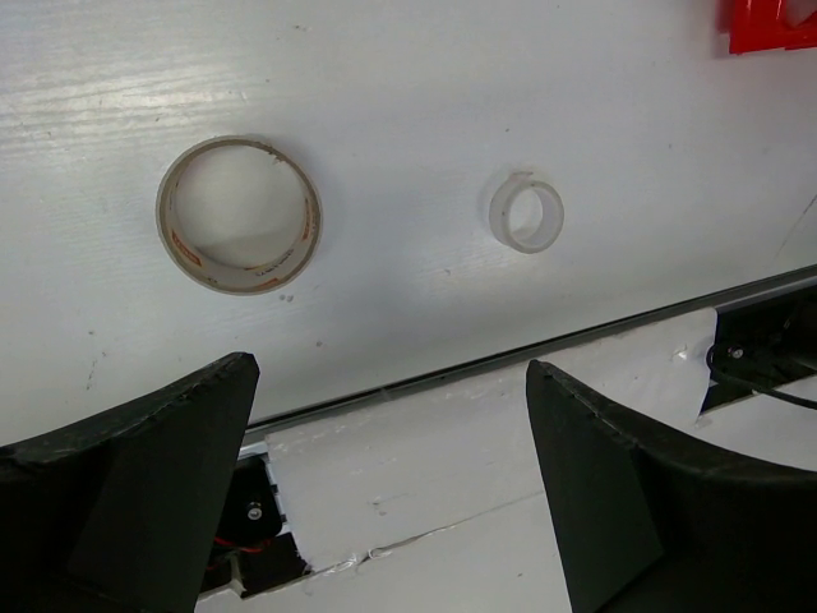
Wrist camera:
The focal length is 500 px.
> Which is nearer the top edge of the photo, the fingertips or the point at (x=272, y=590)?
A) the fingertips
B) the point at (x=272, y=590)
A)
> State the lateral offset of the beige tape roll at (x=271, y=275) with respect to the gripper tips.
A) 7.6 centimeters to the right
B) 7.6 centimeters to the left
B)
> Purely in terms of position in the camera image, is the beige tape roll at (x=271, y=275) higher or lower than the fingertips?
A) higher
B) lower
A)
